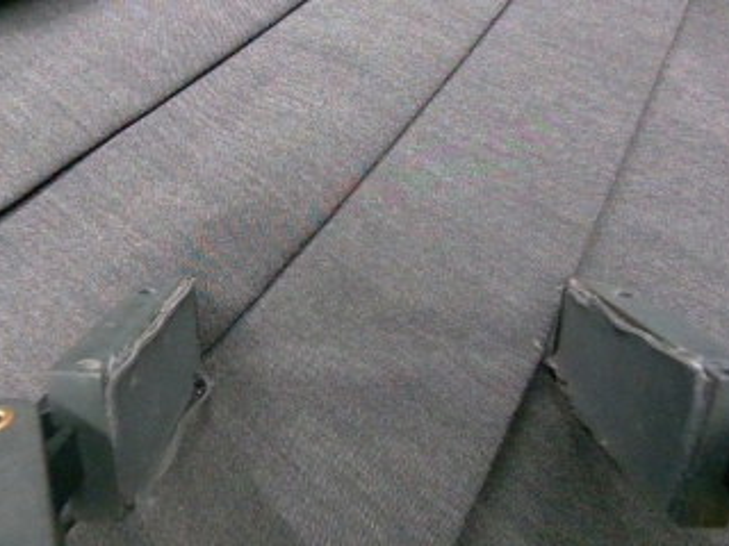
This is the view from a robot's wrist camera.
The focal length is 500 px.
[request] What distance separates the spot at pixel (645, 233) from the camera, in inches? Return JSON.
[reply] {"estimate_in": 4.2}
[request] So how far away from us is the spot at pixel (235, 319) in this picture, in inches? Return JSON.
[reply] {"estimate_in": 3.6}
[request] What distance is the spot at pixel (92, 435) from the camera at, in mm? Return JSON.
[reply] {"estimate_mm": 57}
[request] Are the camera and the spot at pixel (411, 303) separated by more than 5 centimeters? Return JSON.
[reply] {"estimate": true}
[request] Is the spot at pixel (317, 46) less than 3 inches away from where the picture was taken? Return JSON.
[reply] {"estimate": false}
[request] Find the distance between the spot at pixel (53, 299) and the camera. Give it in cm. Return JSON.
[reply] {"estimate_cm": 9.1}
